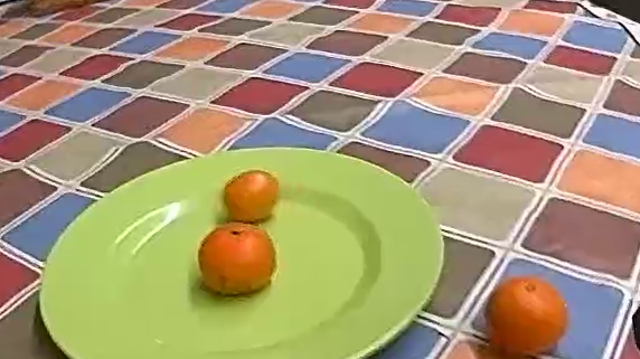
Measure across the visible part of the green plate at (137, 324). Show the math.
Actual size ~ 21.8 cm
Opposite edges: (38, 293), (445, 256)
Size in the image = sqrt((445 - 38)**2 + (293 - 256)**2) = 409 px
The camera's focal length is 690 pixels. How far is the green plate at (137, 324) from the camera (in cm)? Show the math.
Depth = focal length * actual size / size in the image = 690 * 21.8 / 409 = 36.8 cm
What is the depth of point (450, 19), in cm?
73.6
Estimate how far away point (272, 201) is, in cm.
41.5
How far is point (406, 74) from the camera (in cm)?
61.0
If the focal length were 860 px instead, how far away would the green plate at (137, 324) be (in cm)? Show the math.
Depth = focal length * actual size / size in the image = 860 * 21.8 / 409 = 45.8 cm
